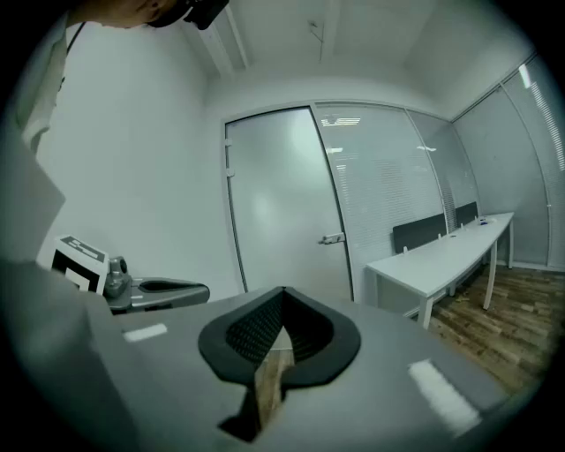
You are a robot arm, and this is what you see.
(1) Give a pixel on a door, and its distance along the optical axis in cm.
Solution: x=282, y=203, 101.1 centimeters
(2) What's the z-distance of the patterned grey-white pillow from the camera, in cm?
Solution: patterned grey-white pillow not found
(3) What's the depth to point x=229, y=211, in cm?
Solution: 100.7
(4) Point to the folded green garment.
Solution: folded green garment not visible
